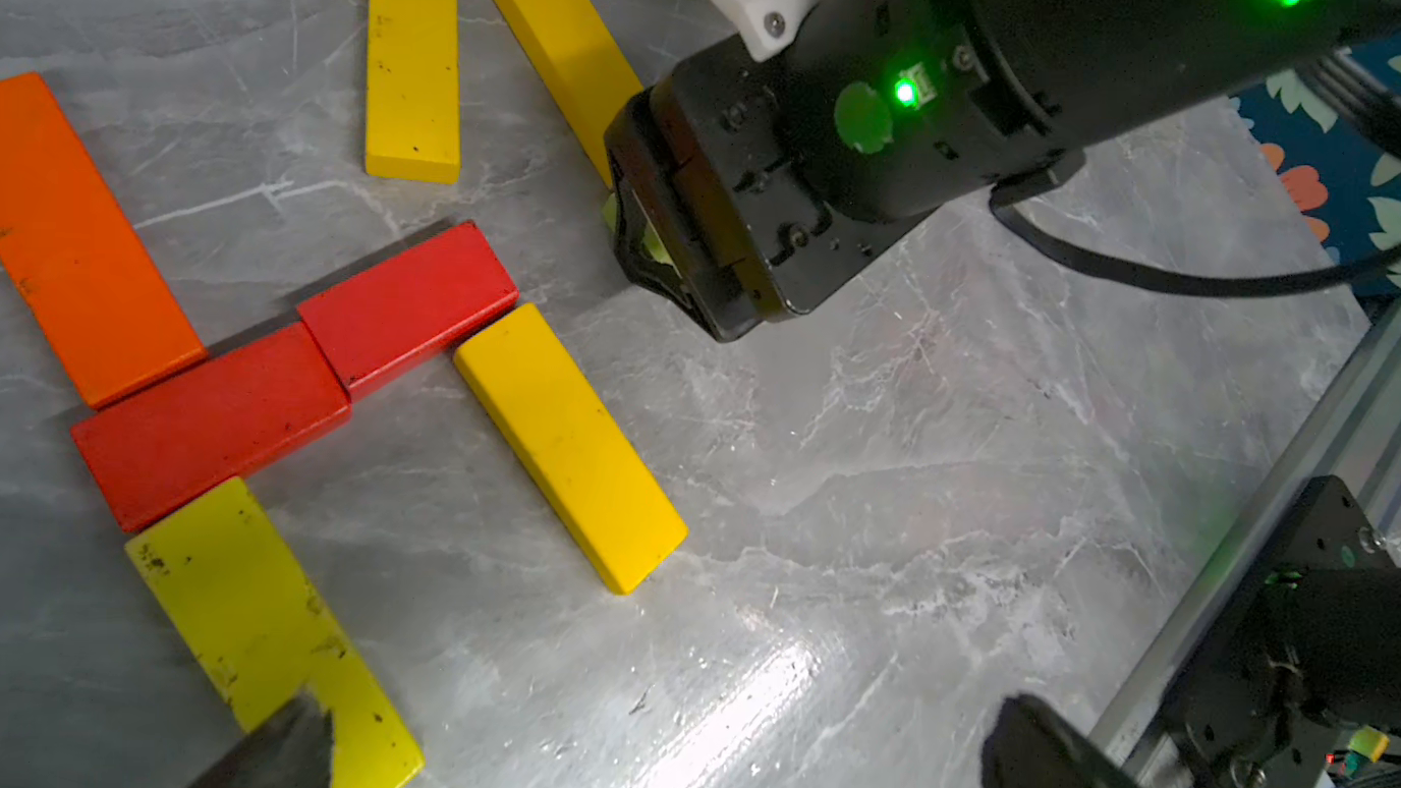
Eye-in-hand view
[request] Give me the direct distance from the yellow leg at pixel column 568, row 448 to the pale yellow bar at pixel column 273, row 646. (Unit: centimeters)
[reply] 9.2 cm
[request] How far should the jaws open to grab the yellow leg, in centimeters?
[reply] 3.1 cm
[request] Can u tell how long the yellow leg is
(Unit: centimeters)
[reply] 9.0 cm
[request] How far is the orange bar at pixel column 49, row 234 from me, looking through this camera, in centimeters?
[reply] 18.2 cm
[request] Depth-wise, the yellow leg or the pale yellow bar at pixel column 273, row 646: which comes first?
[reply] The pale yellow bar
